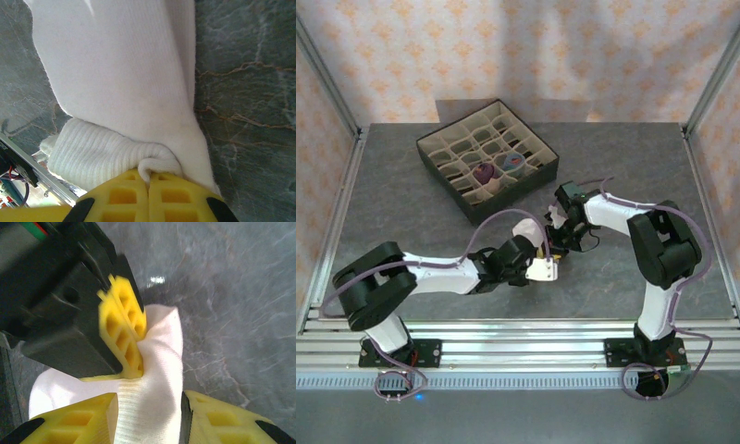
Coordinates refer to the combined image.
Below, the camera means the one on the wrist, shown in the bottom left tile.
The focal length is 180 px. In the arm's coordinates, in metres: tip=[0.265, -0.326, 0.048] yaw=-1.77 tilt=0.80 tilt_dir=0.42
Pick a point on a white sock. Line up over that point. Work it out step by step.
White sock: at (157, 342)
Where the gripper would land: (164, 395)
Gap right in the picture ≈ -0.001 m
Gap up in the picture ≈ 0.032 m
Picture right, in the arm's axes = (cos(yaw), sin(yaw)) = (cos(-1.77), sin(-1.77)) = (-0.198, -0.980)
Picture up, in the arm's axes = (-sin(yaw), cos(yaw)) = (0.980, -0.198)
Move = gap right × picture right + gap up × picture up = -0.001 × (-0.198, -0.980) + 0.032 × (0.980, -0.198) = (0.032, -0.005) m
Goal = tip + move = (0.265, -0.326) + (0.032, -0.005) = (0.297, -0.331) m
Length of the move = √(0.032² + (-0.005)²) = 0.032 m
Lined up before the move (within 0.02 m)? 0.032 ≥ 0.02, so no
